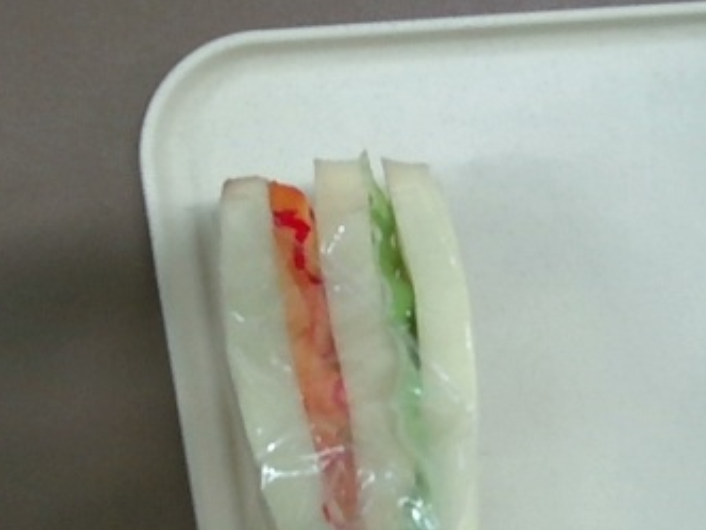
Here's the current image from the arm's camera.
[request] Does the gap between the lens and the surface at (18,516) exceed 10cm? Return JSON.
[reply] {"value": true}
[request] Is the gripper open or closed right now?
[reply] Can't tell, since no part of the gripper is visible in this view.
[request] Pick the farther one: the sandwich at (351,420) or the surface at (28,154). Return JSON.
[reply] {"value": "surface at (28,154)"}
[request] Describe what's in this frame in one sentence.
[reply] A sandwich with white bread and red-orange and green fillings, in clear plastic wrap, lies on a white tray with rounded corners over a dark brownish-grey surface.
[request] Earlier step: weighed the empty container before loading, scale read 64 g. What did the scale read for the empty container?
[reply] 64 g
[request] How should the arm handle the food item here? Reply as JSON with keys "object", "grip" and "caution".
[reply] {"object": "wrapped sandwich", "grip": "gentle, low force, across the outer bread slices", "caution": "soft and easily crushed; the clear wrap may be slippery"}
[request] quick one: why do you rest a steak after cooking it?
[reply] So it keeps more of its juices when cut
